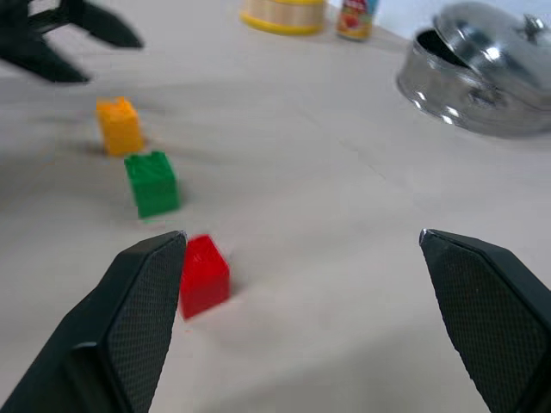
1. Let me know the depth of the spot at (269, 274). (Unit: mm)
232
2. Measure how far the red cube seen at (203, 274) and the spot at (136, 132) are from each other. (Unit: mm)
168
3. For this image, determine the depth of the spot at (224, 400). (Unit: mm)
169
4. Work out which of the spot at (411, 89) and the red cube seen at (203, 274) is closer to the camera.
red cube seen at (203, 274)
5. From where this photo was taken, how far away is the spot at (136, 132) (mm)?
291
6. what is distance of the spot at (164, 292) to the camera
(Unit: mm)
82
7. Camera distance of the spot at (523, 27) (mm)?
453
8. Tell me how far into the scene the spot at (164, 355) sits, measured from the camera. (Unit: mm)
79
